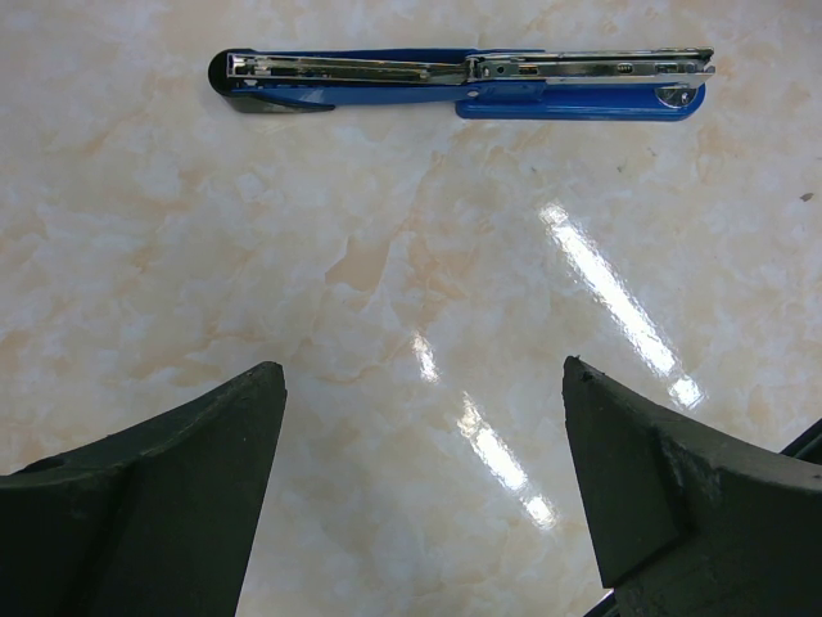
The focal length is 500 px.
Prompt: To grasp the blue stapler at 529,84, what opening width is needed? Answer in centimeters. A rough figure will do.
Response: 4 cm

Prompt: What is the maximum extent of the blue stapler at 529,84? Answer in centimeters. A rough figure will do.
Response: 28 cm

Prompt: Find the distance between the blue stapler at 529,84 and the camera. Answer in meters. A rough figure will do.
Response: 0.28 m

